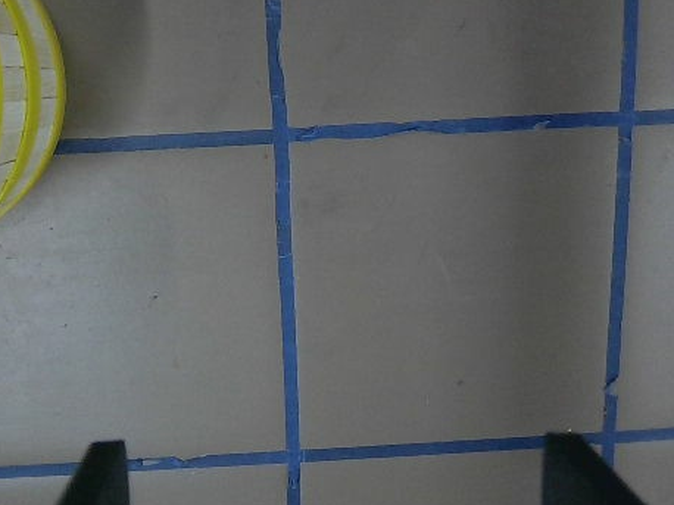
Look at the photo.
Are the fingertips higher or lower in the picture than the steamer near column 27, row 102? Lower
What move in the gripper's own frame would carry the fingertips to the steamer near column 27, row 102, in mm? Left: 151 mm, up: 95 mm, forward: 223 mm
